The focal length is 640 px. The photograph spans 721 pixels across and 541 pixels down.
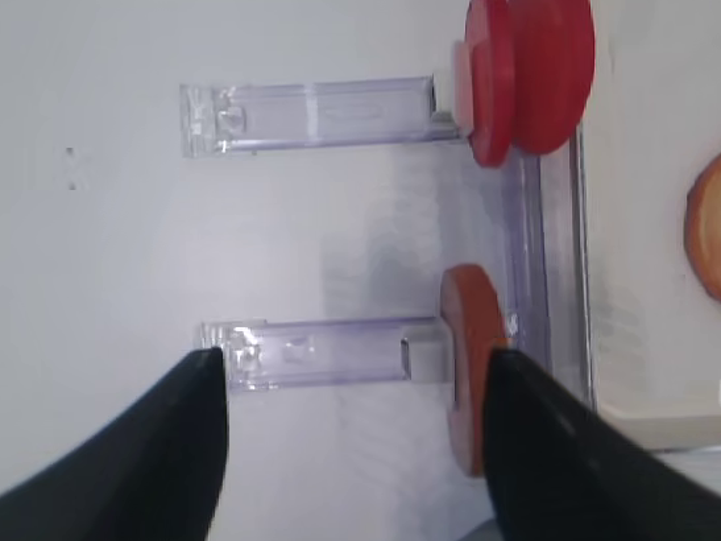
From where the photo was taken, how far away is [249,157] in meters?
0.340

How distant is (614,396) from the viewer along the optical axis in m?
0.353

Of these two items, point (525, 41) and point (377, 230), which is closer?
point (525, 41)

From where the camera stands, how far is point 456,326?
0.273 m

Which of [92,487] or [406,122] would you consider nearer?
[92,487]

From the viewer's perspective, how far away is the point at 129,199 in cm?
34.1

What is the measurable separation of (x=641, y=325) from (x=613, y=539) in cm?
30.7

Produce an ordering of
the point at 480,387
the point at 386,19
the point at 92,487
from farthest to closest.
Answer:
1. the point at 386,19
2. the point at 480,387
3. the point at 92,487

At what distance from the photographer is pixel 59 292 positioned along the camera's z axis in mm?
344

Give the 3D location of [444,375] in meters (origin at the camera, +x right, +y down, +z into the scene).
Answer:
(0.038, 0.047, 0.299)

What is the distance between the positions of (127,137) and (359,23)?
0.452ft

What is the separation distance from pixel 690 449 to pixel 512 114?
0.639 ft

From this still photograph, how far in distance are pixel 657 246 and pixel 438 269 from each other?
0.116m

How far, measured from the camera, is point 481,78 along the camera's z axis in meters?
0.278

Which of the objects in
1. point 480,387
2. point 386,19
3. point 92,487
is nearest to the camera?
point 92,487

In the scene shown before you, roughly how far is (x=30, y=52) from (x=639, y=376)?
1.204ft

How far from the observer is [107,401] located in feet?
1.140

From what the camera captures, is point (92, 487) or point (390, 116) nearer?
point (92, 487)

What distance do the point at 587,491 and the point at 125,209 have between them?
0.310m

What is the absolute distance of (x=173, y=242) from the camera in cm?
34.2

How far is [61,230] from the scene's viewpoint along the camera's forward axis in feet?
1.122

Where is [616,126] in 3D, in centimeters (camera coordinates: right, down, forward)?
(13.5, -7.6, 34.1)

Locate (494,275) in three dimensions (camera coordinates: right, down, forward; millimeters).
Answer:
(72, 2, 347)
